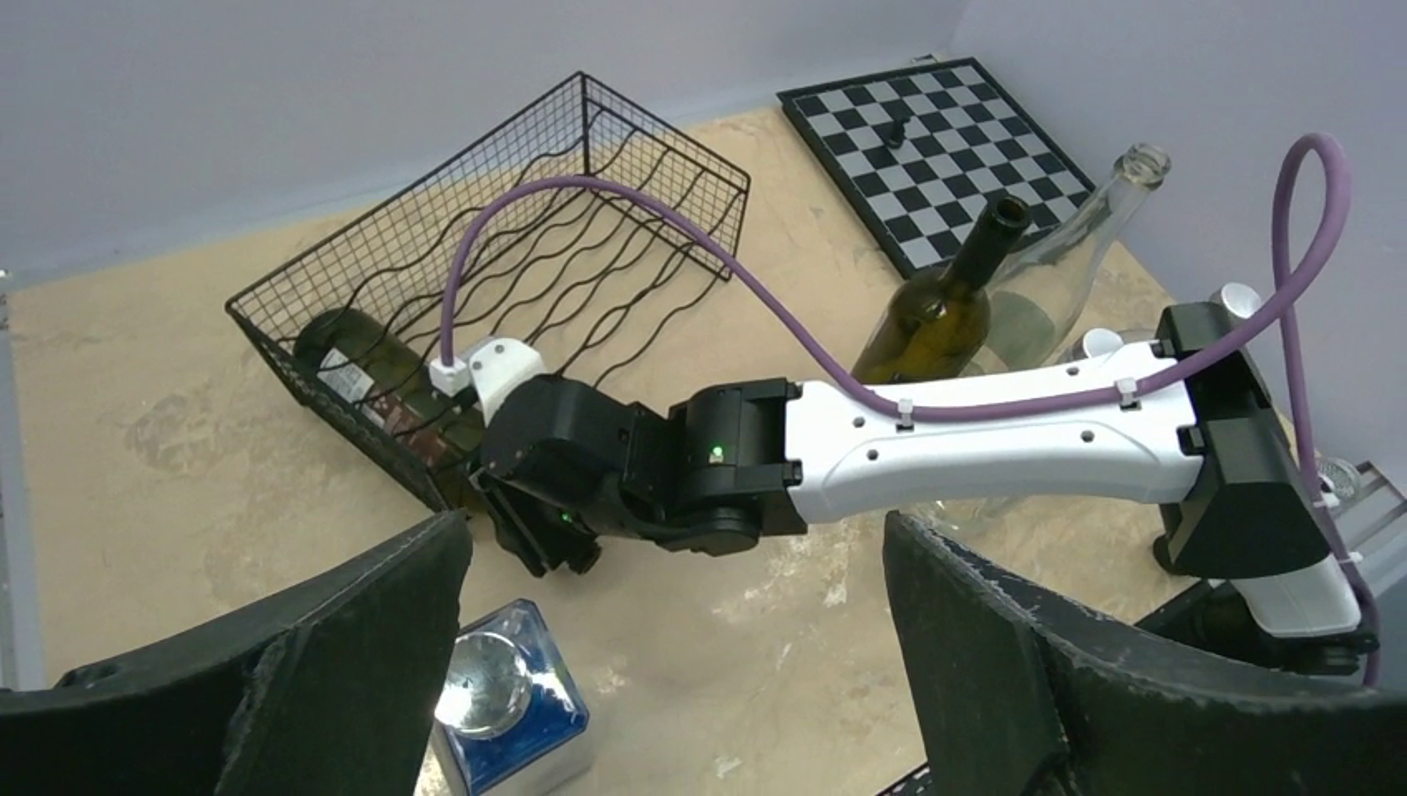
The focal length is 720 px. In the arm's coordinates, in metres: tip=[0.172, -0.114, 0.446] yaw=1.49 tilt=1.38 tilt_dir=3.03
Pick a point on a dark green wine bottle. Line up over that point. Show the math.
Dark green wine bottle: at (934, 322)
Where the gripper would land: (625, 741)
Offset right in the image ≈ 0.195 m
Offset up in the image ≈ 0.250 m
Image right, in the arm's axes = (cos(yaw), sin(yaw)) = (cos(1.49), sin(1.49)) = (0.081, 0.997)
Image up, in the arm's axes = (-sin(yaw), cos(yaw)) = (-0.997, 0.081)
Move = offset right * image right + offset up * image up = 0.195 * (0.081, 0.997) + 0.250 * (-0.997, 0.081) = (-0.233, 0.215) m
Target = tip + move = (0.172, -0.114) + (-0.233, 0.215) = (-0.061, 0.101) m
Length of the move = sqrt((-0.233)^2 + 0.215^2) = 0.317 m
Lined up before the move (within 0.02 m)? 0.317 >= 0.02, so no
